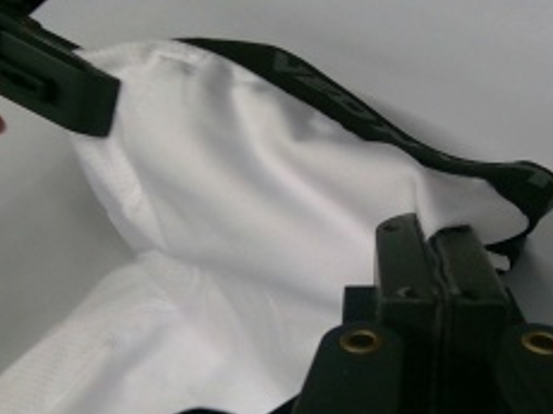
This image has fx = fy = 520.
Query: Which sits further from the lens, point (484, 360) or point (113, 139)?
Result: point (113, 139)
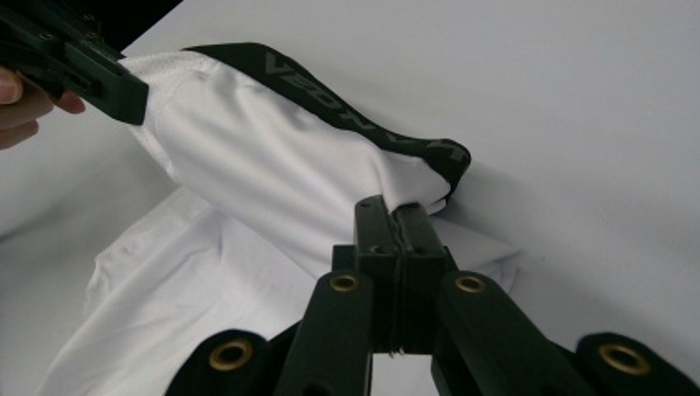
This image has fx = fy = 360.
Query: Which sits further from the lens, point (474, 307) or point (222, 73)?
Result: point (222, 73)
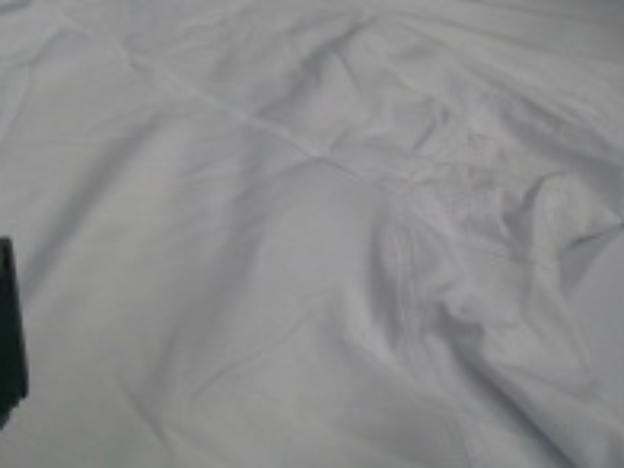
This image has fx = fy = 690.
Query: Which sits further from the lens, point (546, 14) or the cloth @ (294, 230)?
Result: point (546, 14)
